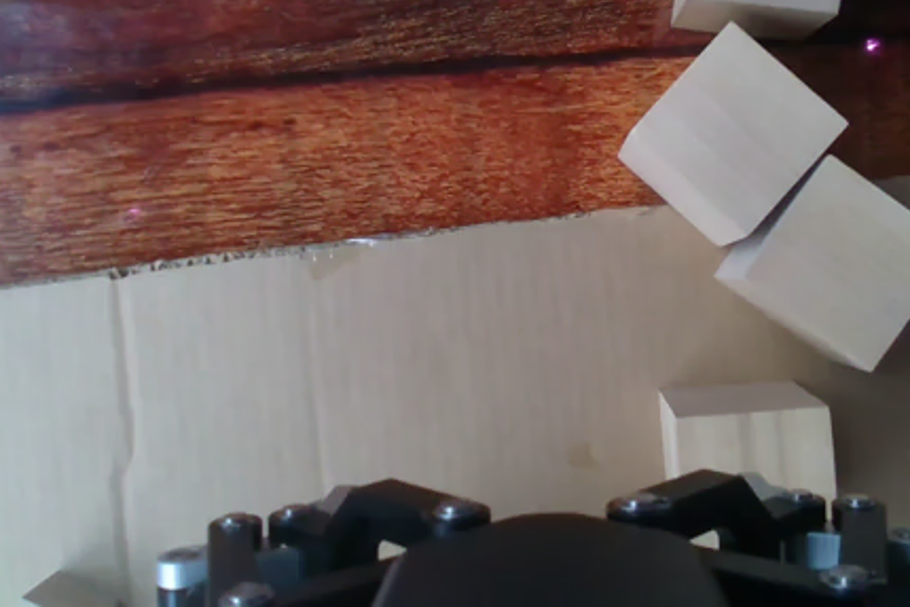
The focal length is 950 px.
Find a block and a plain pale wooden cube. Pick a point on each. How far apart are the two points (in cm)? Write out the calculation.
Block: at (839, 267), depth ≈ 36.2 cm
Plain pale wooden cube: at (739, 127), depth ≈ 36.5 cm
Difference across the image ≈ 6.5 cm
Depth difference = 36.5 - 36.2 = 0.3 cm
Total distance = √(difference across the image² + depth difference²) = √(6.5² + 0.3²) = 6.5 cm
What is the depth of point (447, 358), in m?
0.418
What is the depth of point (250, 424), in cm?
41.6
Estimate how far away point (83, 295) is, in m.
0.416
